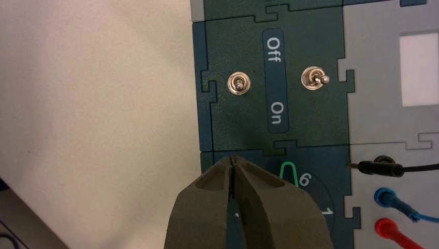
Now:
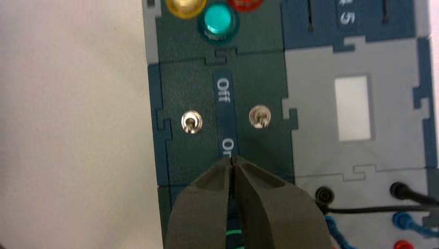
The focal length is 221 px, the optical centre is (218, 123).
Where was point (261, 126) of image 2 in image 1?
[314, 88]
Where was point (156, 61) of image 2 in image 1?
[202, 19]
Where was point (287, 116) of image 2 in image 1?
[343, 78]
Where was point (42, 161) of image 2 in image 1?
[74, 133]
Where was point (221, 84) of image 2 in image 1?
[271, 43]
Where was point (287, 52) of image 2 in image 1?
[345, 6]
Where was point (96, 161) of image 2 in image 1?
[128, 134]
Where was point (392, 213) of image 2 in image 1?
out of view
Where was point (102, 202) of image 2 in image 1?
[133, 175]
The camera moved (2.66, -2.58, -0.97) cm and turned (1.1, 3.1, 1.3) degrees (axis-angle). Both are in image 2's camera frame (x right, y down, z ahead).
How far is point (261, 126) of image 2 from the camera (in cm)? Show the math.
Match in image 1: (314, 88)
Lens distortion: small
Corrected for the turn = (314, 88) rotated by (-1.1, -3.1, -1.3) degrees = (299, 91)
Parallax in x = 299 - 261 = 38 px
Pixels from centre = 299 - 218 = 81 px
Depth = (focal length * move right - pixels from centre * move ahead) / parallax = (221 * 2.66 - 81 * (-0.97)) / 38 = (587.86 - (-78.57)) / 38 = 666.43 / 38 = 17.5 cm
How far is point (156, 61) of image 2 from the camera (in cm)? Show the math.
Match in image 1: (202, 19)
Lens distortion: small
Corrected for the turn = (202, 19) rotated by (-1.1, -3.1, -1.3) degrees = (188, 24)
Parallax in y = 24 - 61 = -37 px
Pixels from centre = 24 - 123 = -99 px
Depth = (focal length * move down - pixels from centre * move ahead) / parallax = (221 * (-2.58) - (-99) * (-0.97)) / (-37) = (-570.18 - 96.03) / (-37) = -666.21 / (-37) = 18.0 cm
